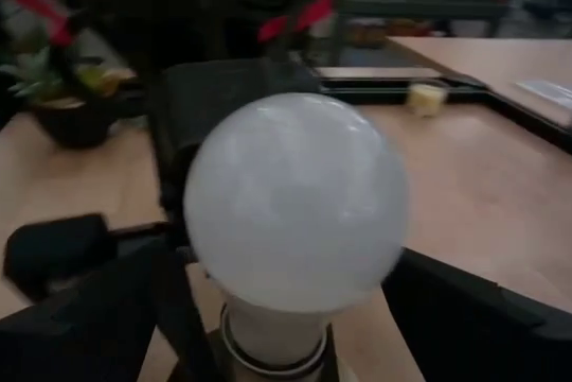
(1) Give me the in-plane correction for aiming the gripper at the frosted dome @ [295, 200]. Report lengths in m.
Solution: That's 0.001 m right and 0.029 m up.
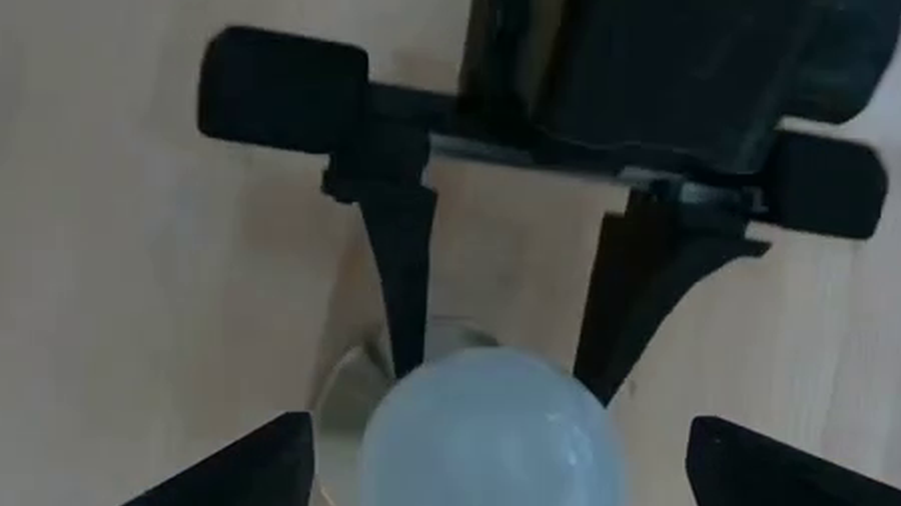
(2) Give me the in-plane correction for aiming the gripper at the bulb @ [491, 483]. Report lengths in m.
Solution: That's 0.000 m left and 0.020 m down.
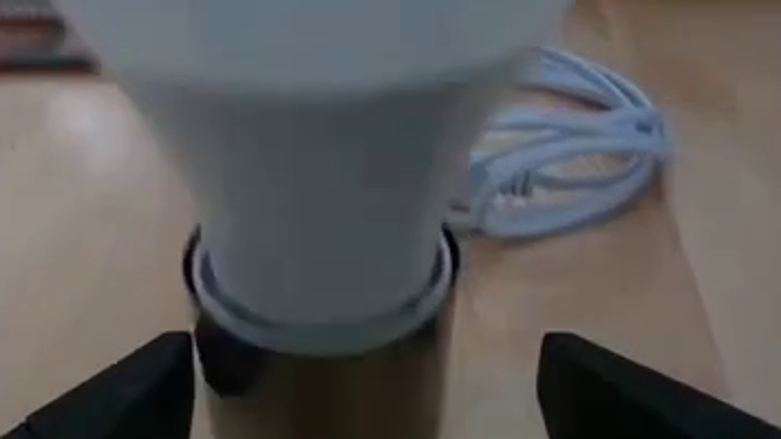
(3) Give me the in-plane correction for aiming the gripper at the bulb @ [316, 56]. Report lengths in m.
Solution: That's 0.009 m left and 0.049 m up.
